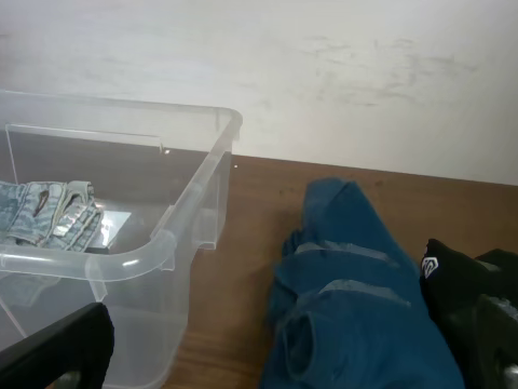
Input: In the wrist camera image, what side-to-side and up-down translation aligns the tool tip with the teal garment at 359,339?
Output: Right by 1.8 inches; down by 3.5 inches
